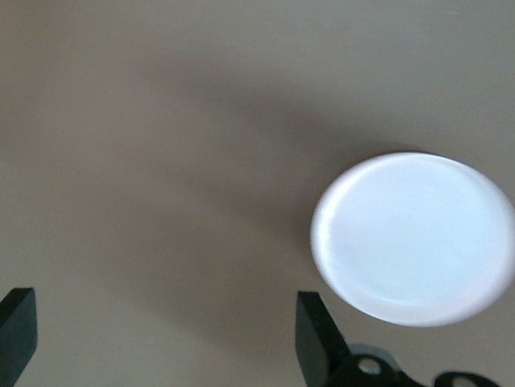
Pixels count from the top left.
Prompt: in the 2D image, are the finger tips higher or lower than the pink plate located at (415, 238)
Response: In the 2D image, the finger tips appear lower than the pink plate located at (415, 238).

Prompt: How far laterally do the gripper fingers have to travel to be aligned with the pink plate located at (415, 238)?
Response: Approximately 235 mm to the right.

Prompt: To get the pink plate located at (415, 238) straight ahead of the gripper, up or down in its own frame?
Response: The gripper should go down.

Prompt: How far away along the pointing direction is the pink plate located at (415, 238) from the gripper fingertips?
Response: 281 mm from the fingertips.

